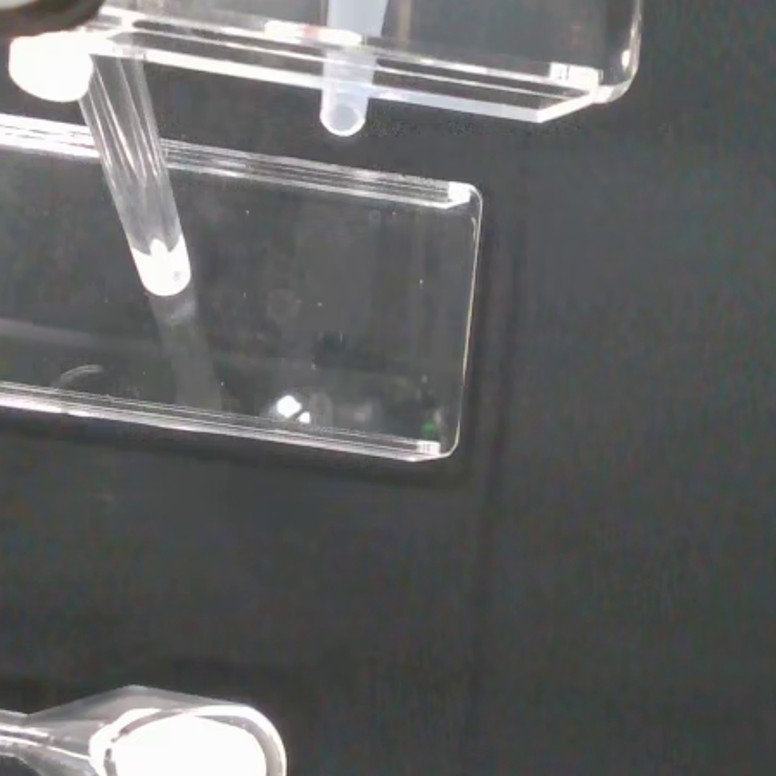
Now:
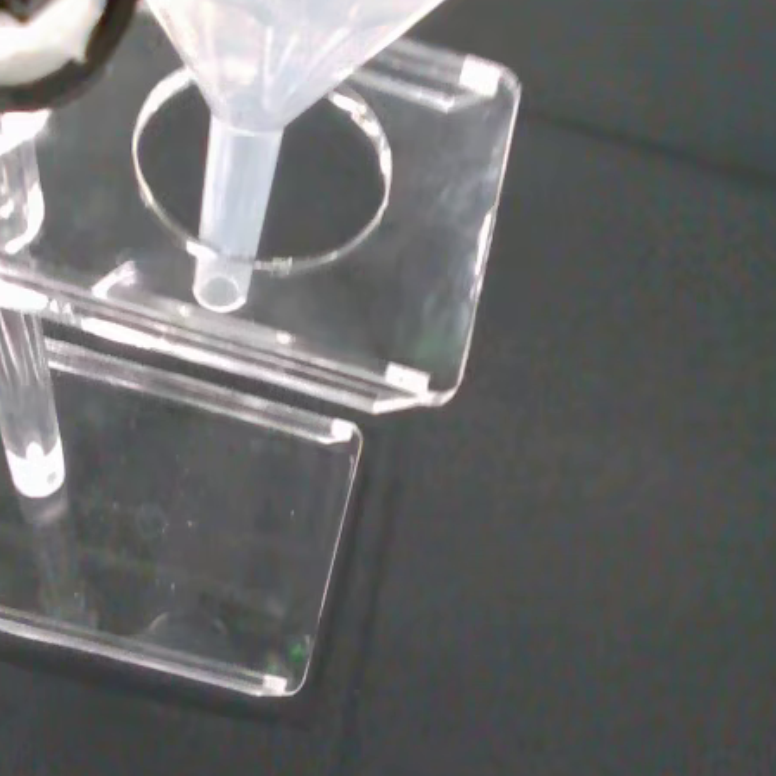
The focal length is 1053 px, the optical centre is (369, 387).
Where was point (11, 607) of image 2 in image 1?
[161, 403]
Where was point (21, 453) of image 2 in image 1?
[146, 250]
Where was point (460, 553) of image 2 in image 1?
[596, 303]
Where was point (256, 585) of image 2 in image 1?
[394, 357]
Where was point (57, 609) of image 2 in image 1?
[201, 399]
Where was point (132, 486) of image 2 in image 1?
[256, 274]
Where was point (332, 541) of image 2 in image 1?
[463, 306]
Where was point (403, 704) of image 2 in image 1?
[555, 455]
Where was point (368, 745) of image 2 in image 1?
[525, 497]
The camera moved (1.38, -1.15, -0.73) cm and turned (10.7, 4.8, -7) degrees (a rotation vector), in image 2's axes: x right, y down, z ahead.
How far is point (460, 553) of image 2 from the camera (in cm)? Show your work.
Match in image 1: (596, 303)
Lens distortion: small
With the camera's turn undone = (596, 303) rotated by (-10.7, -4.8, 7) degrees = (502, 522)
Disparity in x = 502 - 460 = 42 px
Pixels from centre = 502 - 369 = 133 px
Depth = (focal length * move right - pixels from centre * move ahead) / disparity = (1053 * 1.38 - 133 * (-0.73)) / 42 = (1453.14 - (-97.09)) / 42 = 1550.23 / 42 = 36.9 cm
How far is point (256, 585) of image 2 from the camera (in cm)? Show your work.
Match in image 1: (394, 357)
Lens distortion: small
With the camera's turn undone = (394, 357) rotated by (-10.7, -4.8, 7) degrees = (297, 553)
Disparity in x = 297 - 256 = 41 px
Pixels from centre = 297 - 369 = -72 px
Depth = (focal length * move right - pixels from centre * move ahead) / disparity = (1053 * 1.38 - (-72) * (-0.73)) / 41 = (1453.14 - 52.56) / 41 = 1400.58 / 41 = 34.2 cm
